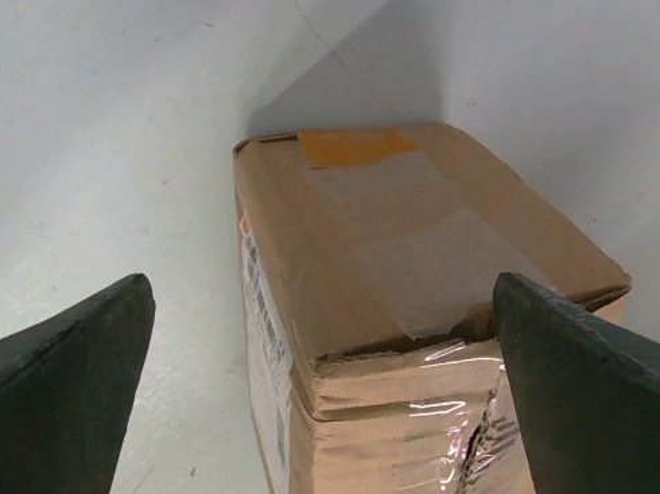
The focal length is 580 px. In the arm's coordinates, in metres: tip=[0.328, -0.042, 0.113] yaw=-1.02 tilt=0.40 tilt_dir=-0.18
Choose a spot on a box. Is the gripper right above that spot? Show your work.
Box: pixel (388, 214)
Where the gripper would land: (254, 119)
Error right in the picture ≈ 0.031 m
Error up in the picture ≈ -0.006 m
Picture right, in the arm's axes = (cos(yaw), sin(yaw)) = (cos(-1.02), sin(-1.02)) = (0.523, -0.852)
Picture up, in the arm's axes = (-sin(yaw), cos(yaw)) = (0.852, 0.523)
Move = error right × picture right + error up × picture up = 0.031 × (0.523, -0.852) + (-0.006) × (0.852, 0.523) = (0.011, -0.030) m
Target = tip + move = (0.328, -0.042) + (0.011, -0.030) = (0.339, -0.072) m
Length of the move = √(0.011² + (-0.030)²) = 0.032 m
Lined up (within 0.02 m)? 0.032 ≥ 0.02, so no
